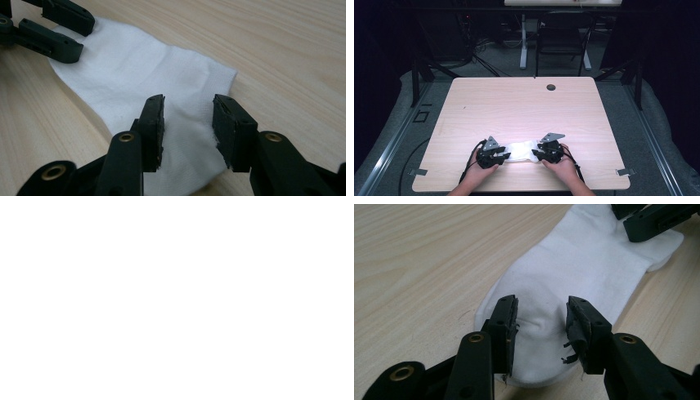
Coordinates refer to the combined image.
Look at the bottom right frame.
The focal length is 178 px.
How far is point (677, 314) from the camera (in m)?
0.129
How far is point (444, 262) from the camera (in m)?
0.135
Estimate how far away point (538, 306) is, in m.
0.096
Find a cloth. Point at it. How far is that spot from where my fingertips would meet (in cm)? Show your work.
Where the fingertips would meet: at (542, 313), depth ≈ 11.4 cm
Cloth: at (582, 273), depth ≈ 12.3 cm
Ahead = object depth − fingertip depth = 12.3 − 11.4 = 0.9 cm
Right of the fingertips ≈ 2.9 cm
Down from the fingertips ≈ -2.7 cm
Distance = √(ahead² + right² + down²) = √(0.9² + 2.9² + (-2.7)²) = 4.1 cm
